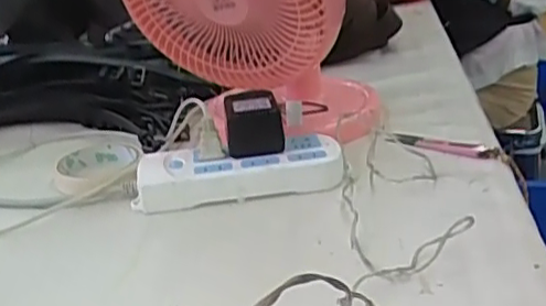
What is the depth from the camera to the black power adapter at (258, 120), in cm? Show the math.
Edge pixels: (250, 90), (258, 155)
Actual size across the line of sight ≈ 6.1 cm
Apparent size = sqrt((258 - 250)^2 + (155 - 90)^2) = 65 px
Focal length ≈ 660 px
Distance = focal length * actual size / apparent size = 660 * 6.1 / 65 = 61.9 cm
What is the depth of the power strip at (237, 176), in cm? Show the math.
Edge pixels: (136, 184), (342, 158)
Actual size across the line of sight ≈ 18.9 cm
Apparent size = sqrt((342 - 136)^2 + (184 - 158)^2) = 208 px
Distance = focal length * actual size / apparent size = 660 * 18.9 / 208 = 60.0 cm
